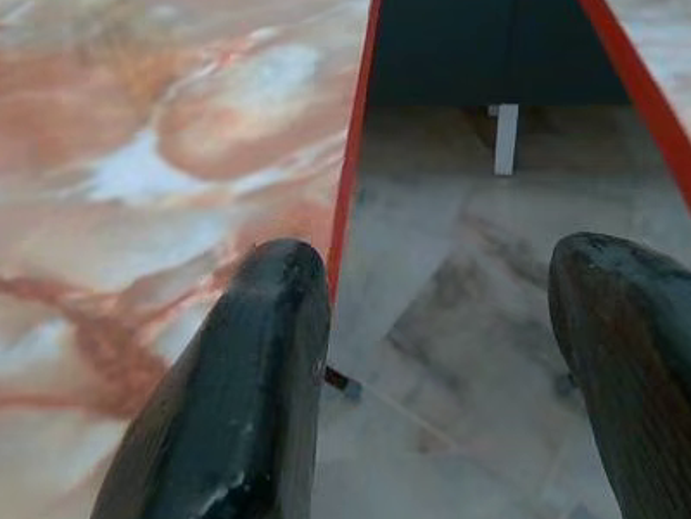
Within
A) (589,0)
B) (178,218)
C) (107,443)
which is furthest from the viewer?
(589,0)

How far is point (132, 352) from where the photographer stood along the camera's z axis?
0.165 meters

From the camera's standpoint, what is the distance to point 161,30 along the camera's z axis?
12.53 inches

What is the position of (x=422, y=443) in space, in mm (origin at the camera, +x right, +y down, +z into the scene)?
(111, 266, 1036)

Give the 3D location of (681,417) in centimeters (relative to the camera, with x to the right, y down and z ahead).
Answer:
(3.1, 1.4, 6.4)

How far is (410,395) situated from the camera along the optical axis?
1.105m

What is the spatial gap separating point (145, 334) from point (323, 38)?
0.174 metres

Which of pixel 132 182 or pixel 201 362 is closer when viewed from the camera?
pixel 201 362

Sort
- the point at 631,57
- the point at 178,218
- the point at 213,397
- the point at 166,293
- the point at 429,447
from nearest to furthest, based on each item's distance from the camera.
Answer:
the point at 213,397
the point at 166,293
the point at 178,218
the point at 631,57
the point at 429,447

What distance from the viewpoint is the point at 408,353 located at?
1.165m

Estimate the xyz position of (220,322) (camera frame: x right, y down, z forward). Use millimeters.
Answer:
(-13, 7, 75)

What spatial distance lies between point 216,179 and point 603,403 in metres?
0.156

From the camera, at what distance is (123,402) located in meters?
0.154

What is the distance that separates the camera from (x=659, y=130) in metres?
0.239

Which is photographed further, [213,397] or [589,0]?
[589,0]

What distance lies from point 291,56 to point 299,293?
8.78 inches

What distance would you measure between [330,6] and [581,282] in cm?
26.9

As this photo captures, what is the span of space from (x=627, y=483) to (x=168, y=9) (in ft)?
1.056

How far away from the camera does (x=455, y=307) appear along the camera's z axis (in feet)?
4.044

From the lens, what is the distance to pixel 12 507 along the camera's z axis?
137mm

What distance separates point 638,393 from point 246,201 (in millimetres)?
150

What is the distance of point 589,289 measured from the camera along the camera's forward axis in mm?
87

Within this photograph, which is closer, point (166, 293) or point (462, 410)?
point (166, 293)
